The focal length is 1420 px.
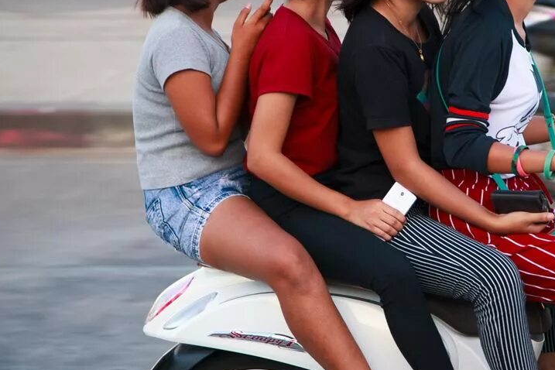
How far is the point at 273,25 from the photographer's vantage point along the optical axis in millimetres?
3509

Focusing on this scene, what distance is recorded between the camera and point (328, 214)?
3511 millimetres

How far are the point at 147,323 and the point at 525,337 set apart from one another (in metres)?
1.00

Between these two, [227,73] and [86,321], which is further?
[86,321]

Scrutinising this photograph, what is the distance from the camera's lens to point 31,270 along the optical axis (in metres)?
6.59

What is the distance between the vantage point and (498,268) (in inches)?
130

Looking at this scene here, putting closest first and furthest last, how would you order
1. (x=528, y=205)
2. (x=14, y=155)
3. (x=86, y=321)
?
(x=528, y=205)
(x=86, y=321)
(x=14, y=155)

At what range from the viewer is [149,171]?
374 cm

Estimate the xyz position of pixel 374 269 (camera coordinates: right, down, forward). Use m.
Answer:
(0.23, 0.20, 3.37)

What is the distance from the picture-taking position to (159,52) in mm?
3654

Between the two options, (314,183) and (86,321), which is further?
(86,321)

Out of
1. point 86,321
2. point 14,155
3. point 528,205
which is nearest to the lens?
point 528,205

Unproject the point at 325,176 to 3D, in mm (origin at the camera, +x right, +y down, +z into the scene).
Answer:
(121, -21, 3589)

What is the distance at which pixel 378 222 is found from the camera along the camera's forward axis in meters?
3.41

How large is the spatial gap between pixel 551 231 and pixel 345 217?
0.51m

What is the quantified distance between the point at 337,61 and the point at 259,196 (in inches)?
16.2

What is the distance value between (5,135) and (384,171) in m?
6.23

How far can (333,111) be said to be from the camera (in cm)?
353

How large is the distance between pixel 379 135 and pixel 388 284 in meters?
0.36

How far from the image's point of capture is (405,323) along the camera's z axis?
11.0 ft

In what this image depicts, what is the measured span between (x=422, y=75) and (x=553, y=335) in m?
0.79

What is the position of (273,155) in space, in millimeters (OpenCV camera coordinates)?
(-9, -70, 3447)

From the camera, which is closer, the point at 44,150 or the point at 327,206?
the point at 327,206
